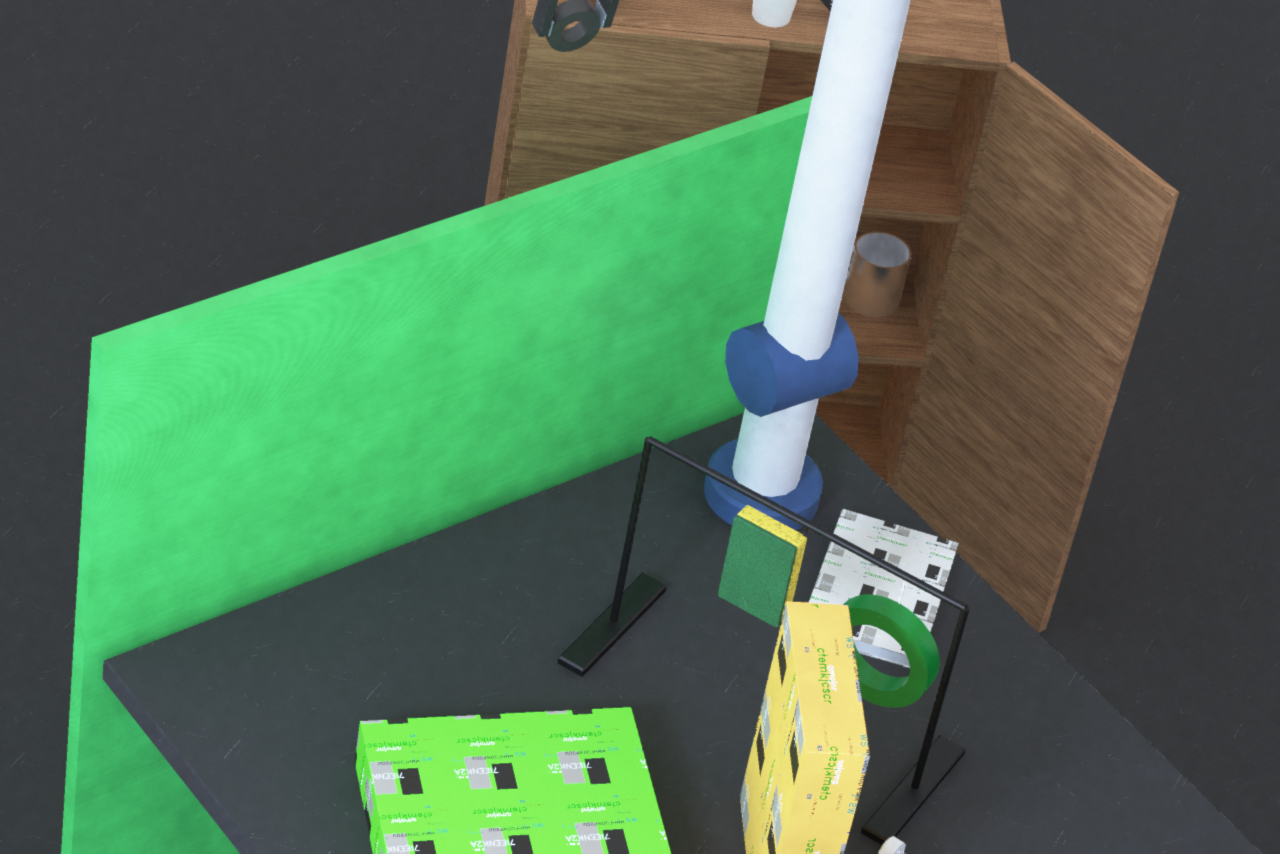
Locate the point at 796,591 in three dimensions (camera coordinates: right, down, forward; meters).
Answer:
(0.162, 0.170, 3.851)

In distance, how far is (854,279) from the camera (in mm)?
4963

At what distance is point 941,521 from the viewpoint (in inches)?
198.04

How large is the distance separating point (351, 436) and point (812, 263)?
489 millimetres

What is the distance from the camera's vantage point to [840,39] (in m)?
3.52

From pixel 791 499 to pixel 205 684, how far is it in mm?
667

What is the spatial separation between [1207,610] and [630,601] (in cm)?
146.9

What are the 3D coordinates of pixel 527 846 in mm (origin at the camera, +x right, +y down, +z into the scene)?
(-105, 390, 3459)

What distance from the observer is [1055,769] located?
3713 mm

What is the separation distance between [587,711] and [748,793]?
0.574 ft

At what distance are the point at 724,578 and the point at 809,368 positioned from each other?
0.28m

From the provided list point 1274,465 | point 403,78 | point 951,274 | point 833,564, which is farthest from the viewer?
point 403,78

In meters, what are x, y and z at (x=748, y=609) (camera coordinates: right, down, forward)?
(0.106, 0.178, 3.615)

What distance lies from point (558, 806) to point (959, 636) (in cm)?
41.1

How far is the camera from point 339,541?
3.79m

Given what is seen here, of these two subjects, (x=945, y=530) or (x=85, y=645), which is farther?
(x=945, y=530)

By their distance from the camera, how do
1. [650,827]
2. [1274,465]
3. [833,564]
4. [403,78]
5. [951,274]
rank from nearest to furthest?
1. [650,827]
2. [833,564]
3. [951,274]
4. [1274,465]
5. [403,78]

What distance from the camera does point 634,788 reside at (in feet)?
11.59

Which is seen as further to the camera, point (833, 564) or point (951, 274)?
point (951, 274)

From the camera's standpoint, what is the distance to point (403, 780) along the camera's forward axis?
137.72 inches

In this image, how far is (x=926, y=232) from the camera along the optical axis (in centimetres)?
499.0

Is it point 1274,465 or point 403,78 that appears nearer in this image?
point 1274,465

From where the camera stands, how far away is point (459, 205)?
17.883ft
